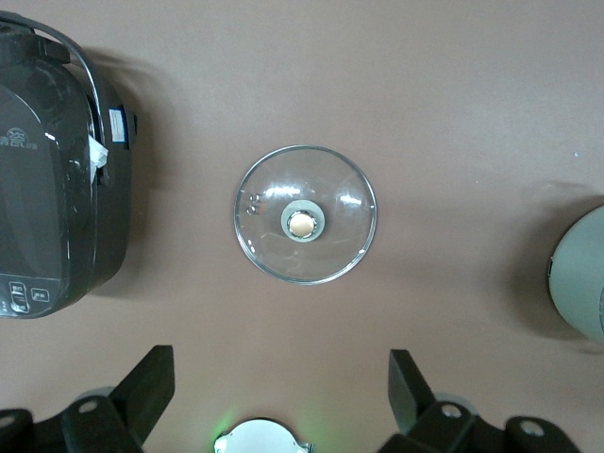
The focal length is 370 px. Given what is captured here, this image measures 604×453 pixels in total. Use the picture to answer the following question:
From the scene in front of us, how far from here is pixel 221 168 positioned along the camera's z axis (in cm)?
61.4

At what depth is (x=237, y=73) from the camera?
57.7 cm

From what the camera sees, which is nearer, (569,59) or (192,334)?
(569,59)

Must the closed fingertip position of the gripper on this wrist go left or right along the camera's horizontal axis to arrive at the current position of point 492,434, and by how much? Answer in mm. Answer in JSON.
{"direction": "right", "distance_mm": 63}

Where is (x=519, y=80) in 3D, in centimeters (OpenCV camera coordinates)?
(33.4, -23.4, 56.5)

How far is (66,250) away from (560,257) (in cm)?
72.8

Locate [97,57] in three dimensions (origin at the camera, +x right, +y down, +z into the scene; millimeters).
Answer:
(-331, -277, 578)

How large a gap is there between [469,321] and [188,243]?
0.524 m

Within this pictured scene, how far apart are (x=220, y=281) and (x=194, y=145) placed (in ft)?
0.792

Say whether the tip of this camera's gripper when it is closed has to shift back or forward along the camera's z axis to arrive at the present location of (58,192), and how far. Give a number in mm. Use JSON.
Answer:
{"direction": "forward", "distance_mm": 271}

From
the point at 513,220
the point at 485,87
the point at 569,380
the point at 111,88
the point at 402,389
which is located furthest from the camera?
the point at 569,380

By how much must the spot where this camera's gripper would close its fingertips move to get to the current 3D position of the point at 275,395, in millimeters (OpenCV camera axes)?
(-48, 261, 549)

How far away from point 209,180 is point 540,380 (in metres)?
0.710

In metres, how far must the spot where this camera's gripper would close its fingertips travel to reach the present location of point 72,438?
0.088

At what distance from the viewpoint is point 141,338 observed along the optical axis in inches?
27.30

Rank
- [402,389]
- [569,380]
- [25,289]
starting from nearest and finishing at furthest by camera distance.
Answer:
[402,389]
[25,289]
[569,380]

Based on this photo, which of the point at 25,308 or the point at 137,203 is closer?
the point at 25,308

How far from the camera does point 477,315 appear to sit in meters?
0.657

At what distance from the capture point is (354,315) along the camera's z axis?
0.666 metres

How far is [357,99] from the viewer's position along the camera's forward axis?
58.0cm

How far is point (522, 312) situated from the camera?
2.139ft

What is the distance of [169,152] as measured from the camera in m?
0.610

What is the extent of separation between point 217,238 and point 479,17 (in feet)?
1.784

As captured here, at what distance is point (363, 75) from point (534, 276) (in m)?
0.454

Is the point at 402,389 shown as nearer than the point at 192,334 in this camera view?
Yes

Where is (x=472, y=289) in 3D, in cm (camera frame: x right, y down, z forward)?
(29.7, 10.4, 64.5)

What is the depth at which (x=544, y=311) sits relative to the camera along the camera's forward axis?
65.0cm
